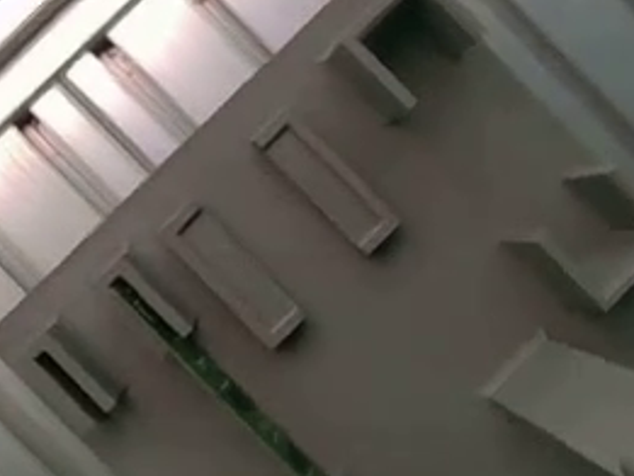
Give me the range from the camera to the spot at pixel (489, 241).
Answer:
361mm.
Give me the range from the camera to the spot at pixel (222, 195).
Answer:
349mm.
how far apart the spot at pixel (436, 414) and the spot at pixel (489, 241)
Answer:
66mm.
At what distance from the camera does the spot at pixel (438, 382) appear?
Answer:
361mm.
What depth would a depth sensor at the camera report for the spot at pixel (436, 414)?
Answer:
361mm.
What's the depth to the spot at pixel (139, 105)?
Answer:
355mm.
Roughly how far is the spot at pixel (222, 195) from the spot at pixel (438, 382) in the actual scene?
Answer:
105mm.
